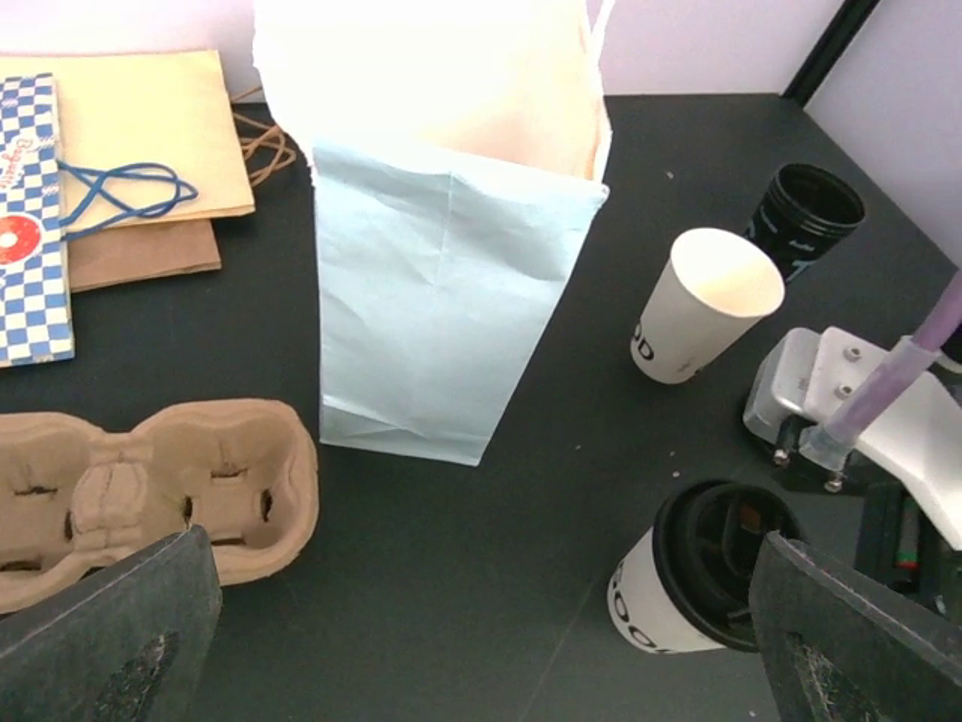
Which of the brown cup carrier or the black lid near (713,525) would come nearer the other if slid leftward in the camera's view?
the black lid
Camera's view: is leftward or rightward the way to push the brown cup carrier so it ends up touching the black lid?
rightward
